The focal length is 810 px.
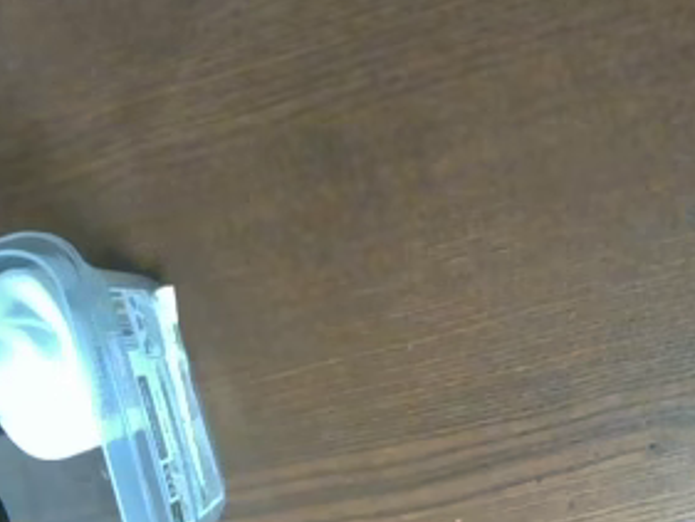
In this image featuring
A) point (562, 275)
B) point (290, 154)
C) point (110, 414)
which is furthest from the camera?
point (290, 154)

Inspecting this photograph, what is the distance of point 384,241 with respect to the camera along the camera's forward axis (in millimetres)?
341

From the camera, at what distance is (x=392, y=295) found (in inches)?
13.39

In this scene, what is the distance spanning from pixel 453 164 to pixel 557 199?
4.6cm

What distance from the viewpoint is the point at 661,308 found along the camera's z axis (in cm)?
32.0

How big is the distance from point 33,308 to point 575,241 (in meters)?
0.21

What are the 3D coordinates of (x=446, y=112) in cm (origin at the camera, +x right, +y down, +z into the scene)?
(4.3, -6.3, 33.9)

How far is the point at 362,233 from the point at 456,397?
79 millimetres

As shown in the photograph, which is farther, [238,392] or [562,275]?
[238,392]

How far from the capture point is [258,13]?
35.6cm

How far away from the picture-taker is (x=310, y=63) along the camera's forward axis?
1.150 feet

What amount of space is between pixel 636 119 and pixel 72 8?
0.26 m

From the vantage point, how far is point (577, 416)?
32.4 cm

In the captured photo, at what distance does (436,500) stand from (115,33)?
249mm

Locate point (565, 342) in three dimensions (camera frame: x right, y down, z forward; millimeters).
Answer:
(90, 34, 326)

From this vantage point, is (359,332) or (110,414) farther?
(359,332)

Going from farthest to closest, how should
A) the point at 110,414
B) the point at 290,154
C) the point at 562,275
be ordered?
the point at 290,154, the point at 562,275, the point at 110,414

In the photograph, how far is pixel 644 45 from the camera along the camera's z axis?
1.066 feet

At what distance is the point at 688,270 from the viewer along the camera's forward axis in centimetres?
31.8

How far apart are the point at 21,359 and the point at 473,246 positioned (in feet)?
0.58

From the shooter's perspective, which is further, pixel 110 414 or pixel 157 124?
pixel 157 124

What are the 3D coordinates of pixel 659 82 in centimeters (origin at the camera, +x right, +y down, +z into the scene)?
(12.9, -7.4, 32.3)

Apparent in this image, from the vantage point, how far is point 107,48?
368 mm
